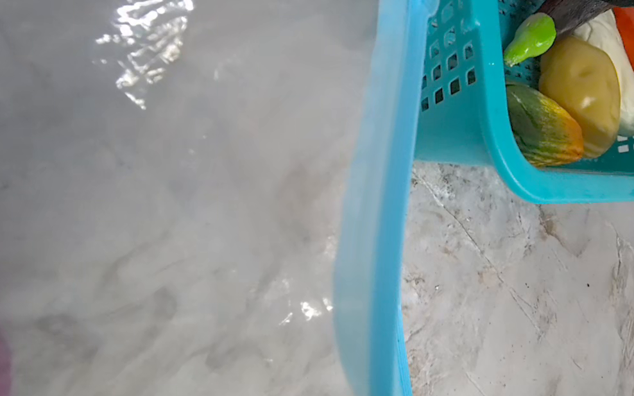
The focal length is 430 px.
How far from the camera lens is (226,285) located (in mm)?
208

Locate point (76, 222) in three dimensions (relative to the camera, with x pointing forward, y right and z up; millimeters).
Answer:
(185, -89, -9)

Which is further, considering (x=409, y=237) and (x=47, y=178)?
(x=409, y=237)

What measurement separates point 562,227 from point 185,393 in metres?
0.32

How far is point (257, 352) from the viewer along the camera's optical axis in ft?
0.69

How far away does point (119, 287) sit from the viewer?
189 millimetres

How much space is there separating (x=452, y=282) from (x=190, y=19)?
0.20m

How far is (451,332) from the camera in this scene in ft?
0.90

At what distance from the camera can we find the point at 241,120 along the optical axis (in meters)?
0.22

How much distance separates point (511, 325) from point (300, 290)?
181mm

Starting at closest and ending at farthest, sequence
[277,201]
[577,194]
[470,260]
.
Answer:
[577,194], [277,201], [470,260]

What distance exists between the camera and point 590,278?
36.6cm

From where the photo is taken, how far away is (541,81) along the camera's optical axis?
1.076 feet

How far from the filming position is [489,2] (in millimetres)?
161

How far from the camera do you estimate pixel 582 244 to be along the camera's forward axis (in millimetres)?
367

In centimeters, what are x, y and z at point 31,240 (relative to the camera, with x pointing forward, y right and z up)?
(17.8, -10.0, -1.5)

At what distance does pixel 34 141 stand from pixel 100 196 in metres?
0.03

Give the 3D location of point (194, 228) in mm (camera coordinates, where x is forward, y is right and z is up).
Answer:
(204, -51, -13)

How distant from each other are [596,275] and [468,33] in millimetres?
324

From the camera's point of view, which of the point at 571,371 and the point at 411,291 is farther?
the point at 571,371

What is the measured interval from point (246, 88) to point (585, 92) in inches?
10.07

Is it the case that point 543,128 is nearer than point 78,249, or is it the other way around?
point 78,249

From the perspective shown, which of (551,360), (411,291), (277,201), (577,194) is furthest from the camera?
(551,360)
